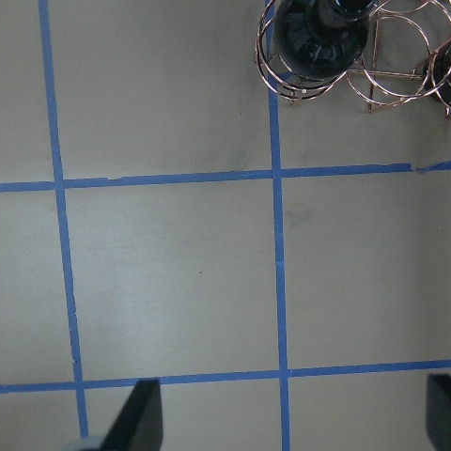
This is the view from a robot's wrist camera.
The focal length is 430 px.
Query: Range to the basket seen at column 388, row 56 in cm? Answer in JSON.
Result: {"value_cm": 47.7}
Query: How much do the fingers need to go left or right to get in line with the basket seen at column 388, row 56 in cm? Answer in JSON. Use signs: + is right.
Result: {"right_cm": 13.0}
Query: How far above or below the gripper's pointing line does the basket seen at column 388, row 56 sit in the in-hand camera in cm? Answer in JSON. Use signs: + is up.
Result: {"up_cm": 21.4}
